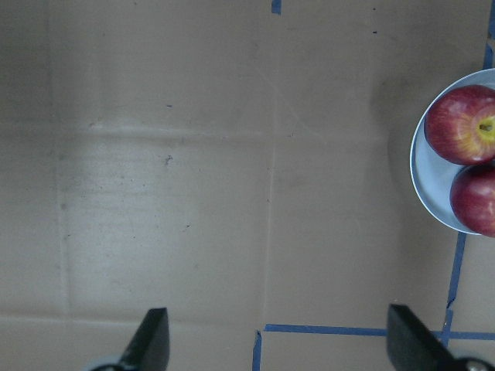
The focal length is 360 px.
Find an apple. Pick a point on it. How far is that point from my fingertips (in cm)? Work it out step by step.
Where the fingertips would meet: pixel (276, 317), depth ~ 16.0 cm
Apple: pixel (459, 120), depth ~ 33.7 cm
Ahead = object depth - fingertip depth = 33.7 - 16.0 = 17.7 cm
Right of the fingertips ~ 18.6 cm
Down from the fingertips ~ -12.0 cm
Straight-line distance = sqrt(ahead**2 + right**2 + down**2) = sqrt(17.7**2 + 18.6**2 + (-12.0)**2) = 28.3 cm
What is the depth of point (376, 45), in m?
0.389
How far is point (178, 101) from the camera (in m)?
0.400
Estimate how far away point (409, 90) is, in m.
0.397
